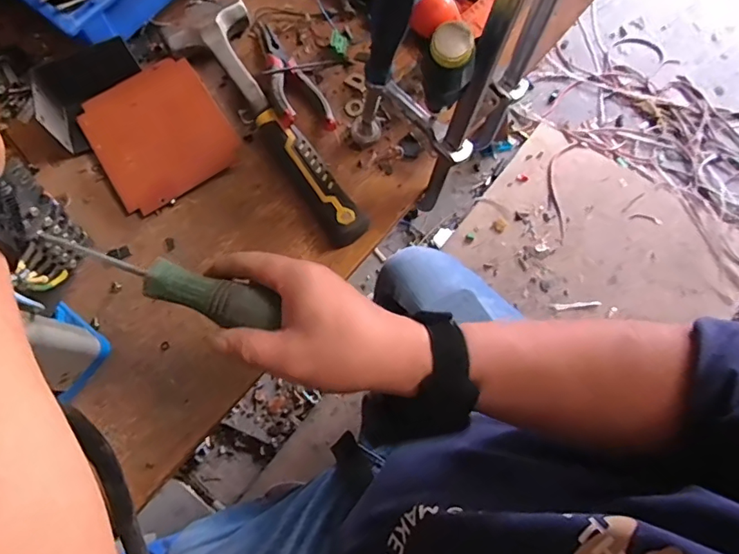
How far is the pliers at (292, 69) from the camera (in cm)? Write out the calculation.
Edges: (257, 25), (335, 127)
Real size parallel to the image plane ≈ 13.2 cm
Apparent size = √((335 - 257)² + (127 - 25)²) = 128 px
Focal length ≈ 490 px
Depth = focal length × real size / apparent size = 490 × 13.2 / 128 = 50.5 cm
